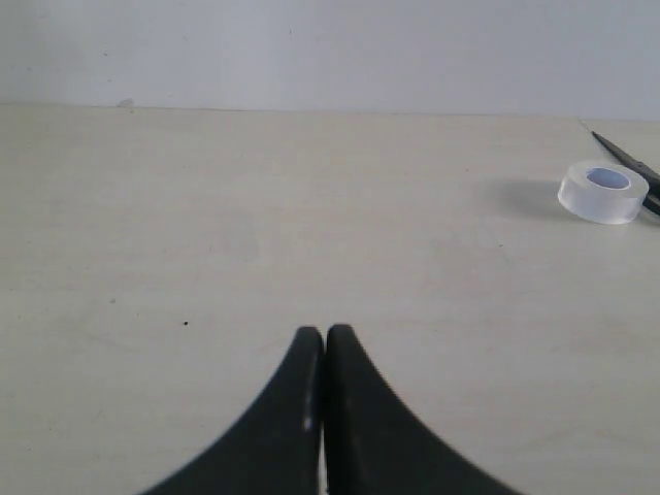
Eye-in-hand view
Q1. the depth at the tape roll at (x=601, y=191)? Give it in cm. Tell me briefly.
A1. The depth of the tape roll at (x=601, y=191) is 47.3 centimeters.

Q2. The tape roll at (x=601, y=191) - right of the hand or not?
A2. Yep

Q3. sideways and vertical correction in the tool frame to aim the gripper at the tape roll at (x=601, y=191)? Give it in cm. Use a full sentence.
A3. It's 25.6 centimeters to the right and 6.2 centimeters down in the gripper's frame.

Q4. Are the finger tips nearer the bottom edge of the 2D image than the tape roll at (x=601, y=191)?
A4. Yep.

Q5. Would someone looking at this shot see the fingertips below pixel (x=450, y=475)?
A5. Nope.

